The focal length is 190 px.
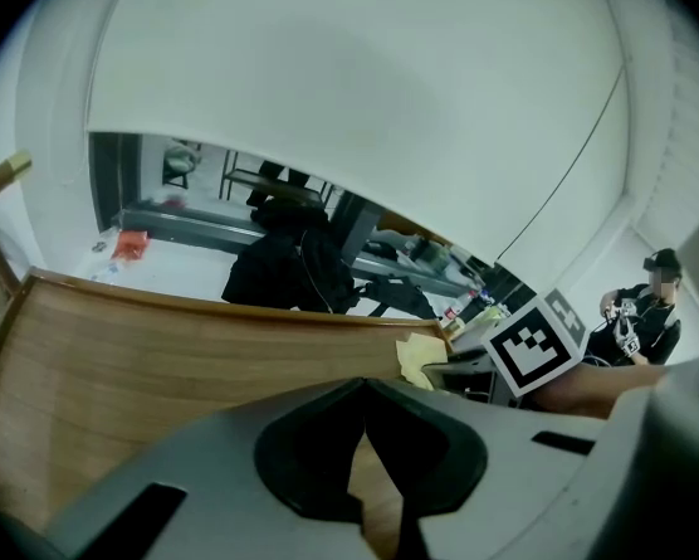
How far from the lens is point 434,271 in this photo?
1.372 m

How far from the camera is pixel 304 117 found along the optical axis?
0.352 meters

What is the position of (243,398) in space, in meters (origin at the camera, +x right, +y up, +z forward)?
(-0.098, -0.107, 0.144)

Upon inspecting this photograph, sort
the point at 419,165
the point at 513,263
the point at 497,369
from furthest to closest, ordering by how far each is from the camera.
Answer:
the point at 513,263
the point at 419,165
the point at 497,369

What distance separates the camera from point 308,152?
16.02 inches

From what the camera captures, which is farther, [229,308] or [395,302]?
[395,302]

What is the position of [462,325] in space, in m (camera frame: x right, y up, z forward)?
(0.209, -0.084, 0.314)

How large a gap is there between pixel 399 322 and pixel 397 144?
45.2 cm

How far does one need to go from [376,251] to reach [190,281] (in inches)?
34.14

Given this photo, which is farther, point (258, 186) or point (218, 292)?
point (258, 186)

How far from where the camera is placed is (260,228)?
73.8 cm

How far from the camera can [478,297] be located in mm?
917

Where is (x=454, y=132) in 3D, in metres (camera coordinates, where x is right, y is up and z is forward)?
(0.296, 0.431, 0.427)

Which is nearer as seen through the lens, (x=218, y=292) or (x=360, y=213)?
(x=218, y=292)

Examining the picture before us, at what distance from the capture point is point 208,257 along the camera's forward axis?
22.26 inches

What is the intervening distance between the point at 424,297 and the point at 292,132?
819 millimetres

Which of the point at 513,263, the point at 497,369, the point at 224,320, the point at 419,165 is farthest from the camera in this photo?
the point at 513,263

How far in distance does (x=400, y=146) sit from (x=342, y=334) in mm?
489

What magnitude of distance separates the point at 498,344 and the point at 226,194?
153.4 centimetres

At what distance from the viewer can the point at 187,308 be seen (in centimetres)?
16.5

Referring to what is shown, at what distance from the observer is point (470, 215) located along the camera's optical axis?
0.646m

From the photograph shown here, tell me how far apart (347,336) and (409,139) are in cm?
51.2

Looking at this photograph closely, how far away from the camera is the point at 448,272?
1482mm
